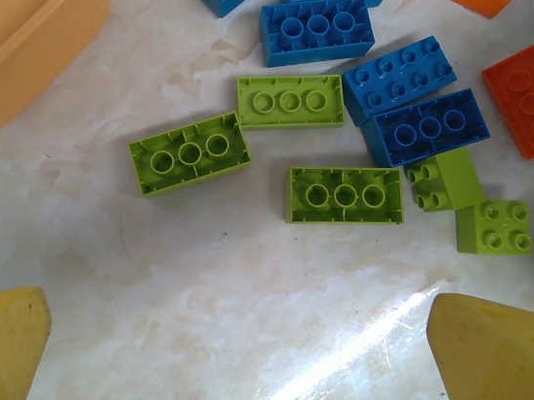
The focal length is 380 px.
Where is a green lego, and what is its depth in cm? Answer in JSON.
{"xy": [323, 195], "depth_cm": 21.9}
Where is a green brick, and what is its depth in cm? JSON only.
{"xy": [189, 154], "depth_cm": 22.0}
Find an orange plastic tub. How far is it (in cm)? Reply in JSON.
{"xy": [21, 1], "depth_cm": 24.2}
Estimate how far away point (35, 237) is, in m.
0.222
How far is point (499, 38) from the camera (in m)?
0.255
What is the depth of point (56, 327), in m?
0.215
